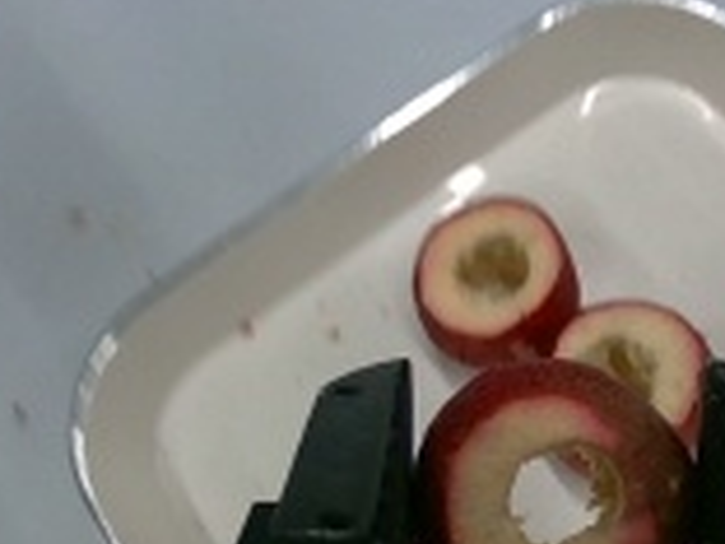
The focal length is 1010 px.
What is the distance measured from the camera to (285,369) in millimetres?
202

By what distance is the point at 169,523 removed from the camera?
19.2 cm

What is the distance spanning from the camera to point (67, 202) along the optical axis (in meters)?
0.243

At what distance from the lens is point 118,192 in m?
0.239

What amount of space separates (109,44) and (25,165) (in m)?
0.037

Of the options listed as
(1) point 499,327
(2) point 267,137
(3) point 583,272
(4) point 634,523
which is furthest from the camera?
(2) point 267,137

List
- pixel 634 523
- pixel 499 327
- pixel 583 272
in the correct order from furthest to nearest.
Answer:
pixel 583 272, pixel 499 327, pixel 634 523

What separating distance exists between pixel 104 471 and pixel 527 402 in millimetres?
129

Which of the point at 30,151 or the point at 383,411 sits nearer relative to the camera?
the point at 383,411

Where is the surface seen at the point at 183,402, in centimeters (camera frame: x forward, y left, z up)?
(20.6, 3.5, -2.7)

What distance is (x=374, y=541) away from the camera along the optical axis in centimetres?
7.0

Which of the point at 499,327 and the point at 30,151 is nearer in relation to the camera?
the point at 499,327

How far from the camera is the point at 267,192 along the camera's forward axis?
0.745 ft

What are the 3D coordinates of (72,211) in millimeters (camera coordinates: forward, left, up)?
(241, 65, 13)

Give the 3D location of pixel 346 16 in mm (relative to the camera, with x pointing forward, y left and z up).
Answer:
(244, 3, 59)

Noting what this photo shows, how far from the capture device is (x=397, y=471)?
0.085 m

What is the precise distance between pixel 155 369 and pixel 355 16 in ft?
0.316

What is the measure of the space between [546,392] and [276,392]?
0.413 feet

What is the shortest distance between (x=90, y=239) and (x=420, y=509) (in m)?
0.166

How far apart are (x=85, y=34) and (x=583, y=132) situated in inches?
5.14

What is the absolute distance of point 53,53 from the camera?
266 mm

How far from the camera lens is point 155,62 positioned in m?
0.255
